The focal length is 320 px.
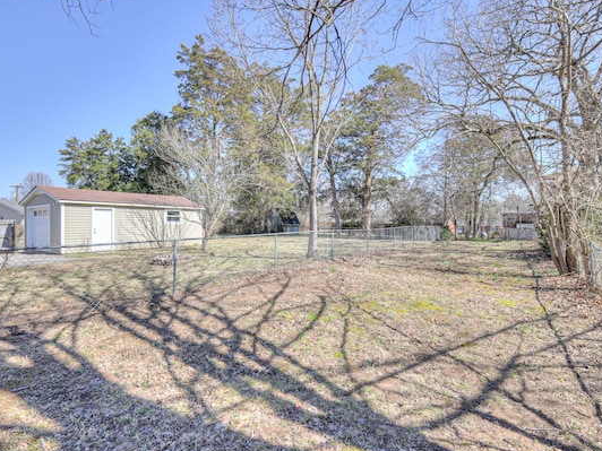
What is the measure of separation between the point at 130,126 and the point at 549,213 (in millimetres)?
24295

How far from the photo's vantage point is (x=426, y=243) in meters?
17.4

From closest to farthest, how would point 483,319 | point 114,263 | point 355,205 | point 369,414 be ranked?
point 369,414
point 483,319
point 114,263
point 355,205

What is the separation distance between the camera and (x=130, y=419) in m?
2.53

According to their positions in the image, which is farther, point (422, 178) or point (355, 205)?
point (355, 205)

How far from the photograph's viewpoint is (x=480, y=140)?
27.5ft

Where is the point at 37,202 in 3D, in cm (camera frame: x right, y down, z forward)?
(-1092, -94, 1379)

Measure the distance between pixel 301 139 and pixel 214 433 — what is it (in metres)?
15.9

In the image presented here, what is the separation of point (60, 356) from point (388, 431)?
3557mm

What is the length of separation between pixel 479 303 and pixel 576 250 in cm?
344

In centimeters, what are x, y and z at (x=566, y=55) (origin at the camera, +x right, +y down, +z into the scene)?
(512, -327, 584)

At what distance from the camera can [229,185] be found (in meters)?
12.9

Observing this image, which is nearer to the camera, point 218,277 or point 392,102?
point 218,277

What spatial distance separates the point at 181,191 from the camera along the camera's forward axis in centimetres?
1423

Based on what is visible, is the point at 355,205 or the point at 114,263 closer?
the point at 114,263

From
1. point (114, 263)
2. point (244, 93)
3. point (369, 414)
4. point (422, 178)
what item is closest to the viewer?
point (369, 414)

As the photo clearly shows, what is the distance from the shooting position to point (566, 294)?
19.5 feet

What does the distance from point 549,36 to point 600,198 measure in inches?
140

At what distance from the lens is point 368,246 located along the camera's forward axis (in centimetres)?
1169

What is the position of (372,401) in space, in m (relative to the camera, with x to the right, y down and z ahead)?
(0.63, 1.53, 2.72)

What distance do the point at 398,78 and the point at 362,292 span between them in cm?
1688

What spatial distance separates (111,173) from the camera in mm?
22599

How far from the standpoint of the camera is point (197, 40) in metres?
20.7
